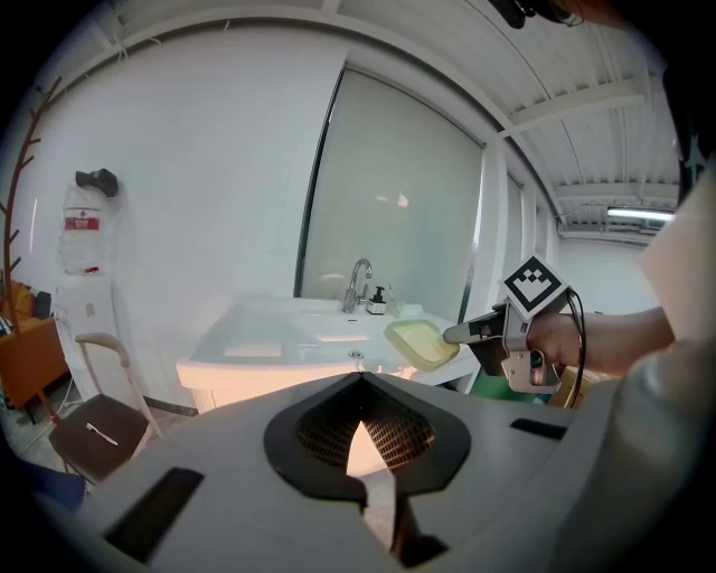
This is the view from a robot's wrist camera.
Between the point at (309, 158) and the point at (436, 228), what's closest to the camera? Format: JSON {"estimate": "point at (309, 158)"}
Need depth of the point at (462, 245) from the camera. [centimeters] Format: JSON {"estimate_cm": 131}
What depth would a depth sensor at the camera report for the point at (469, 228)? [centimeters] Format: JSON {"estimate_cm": 132}
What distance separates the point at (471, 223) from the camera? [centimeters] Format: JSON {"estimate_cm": 132}
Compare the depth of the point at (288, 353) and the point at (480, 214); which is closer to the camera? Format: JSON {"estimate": "point at (288, 353)"}
